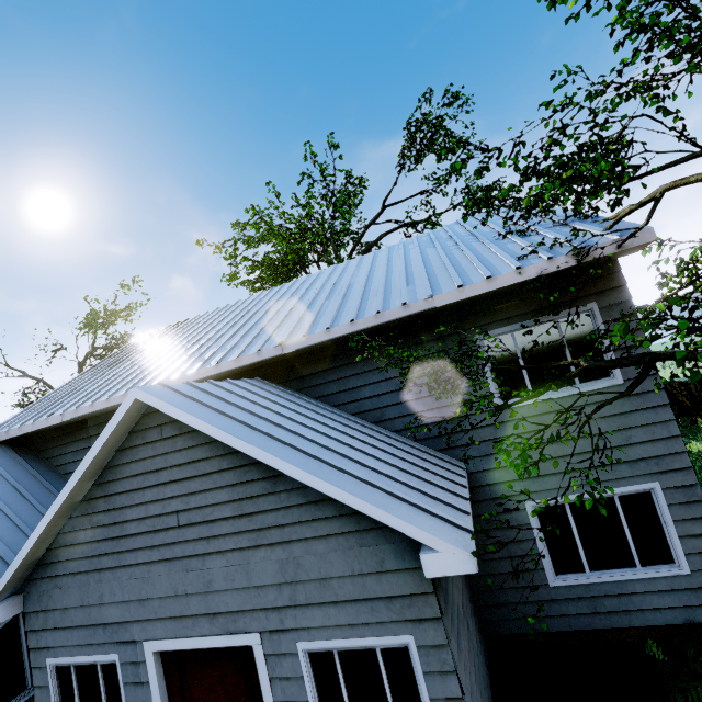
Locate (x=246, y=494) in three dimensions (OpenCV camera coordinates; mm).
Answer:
(-1264, 1727, 4234)

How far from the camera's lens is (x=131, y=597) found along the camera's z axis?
462 centimetres

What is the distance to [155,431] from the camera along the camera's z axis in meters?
4.66

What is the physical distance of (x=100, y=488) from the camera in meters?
4.88

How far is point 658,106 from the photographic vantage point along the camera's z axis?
330 cm

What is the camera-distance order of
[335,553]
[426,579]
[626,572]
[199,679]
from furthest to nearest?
[626,572] > [199,679] > [335,553] > [426,579]

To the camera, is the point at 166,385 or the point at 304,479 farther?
the point at 166,385

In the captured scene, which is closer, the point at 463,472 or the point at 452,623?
the point at 452,623

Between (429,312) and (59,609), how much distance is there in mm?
7183

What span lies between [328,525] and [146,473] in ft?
8.55

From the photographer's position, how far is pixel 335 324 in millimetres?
6695

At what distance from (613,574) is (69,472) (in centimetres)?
1198

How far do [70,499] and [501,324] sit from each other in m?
7.14

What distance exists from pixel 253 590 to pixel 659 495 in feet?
20.3

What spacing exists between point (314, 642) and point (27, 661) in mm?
6909

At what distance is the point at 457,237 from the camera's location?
368 inches

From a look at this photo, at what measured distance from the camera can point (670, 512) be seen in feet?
18.0

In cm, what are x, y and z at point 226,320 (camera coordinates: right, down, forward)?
(-379, -92, 1070)

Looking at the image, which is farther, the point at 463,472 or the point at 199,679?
the point at 463,472

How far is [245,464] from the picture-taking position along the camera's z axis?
425cm

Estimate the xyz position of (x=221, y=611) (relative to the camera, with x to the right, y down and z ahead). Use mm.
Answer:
(-1567, 3140, 4230)

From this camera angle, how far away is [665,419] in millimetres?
5547

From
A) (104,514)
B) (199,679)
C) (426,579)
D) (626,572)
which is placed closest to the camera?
(426,579)
